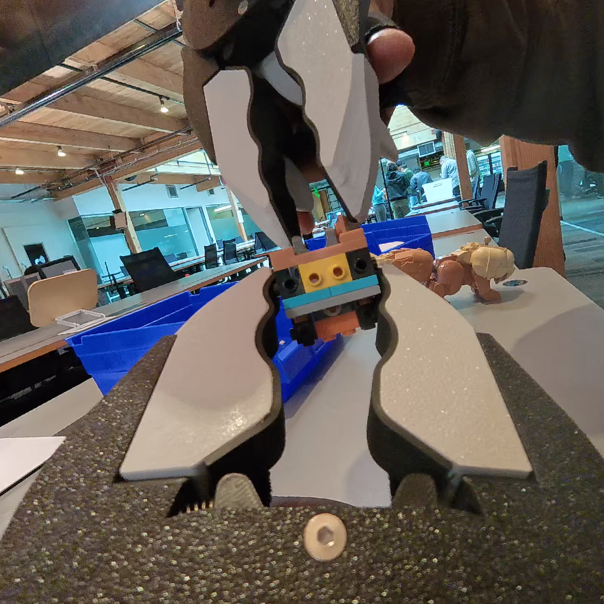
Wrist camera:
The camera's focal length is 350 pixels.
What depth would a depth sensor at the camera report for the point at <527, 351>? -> 32.7 centimeters
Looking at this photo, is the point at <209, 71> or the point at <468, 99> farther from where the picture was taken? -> the point at <468, 99>
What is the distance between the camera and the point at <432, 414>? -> 7.0 centimeters
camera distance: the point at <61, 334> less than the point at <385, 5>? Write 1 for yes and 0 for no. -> 0
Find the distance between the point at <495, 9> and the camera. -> 20.4 centimeters
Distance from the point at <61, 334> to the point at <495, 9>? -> 203.8 centimeters
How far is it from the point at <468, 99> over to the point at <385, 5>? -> 8.9 centimeters
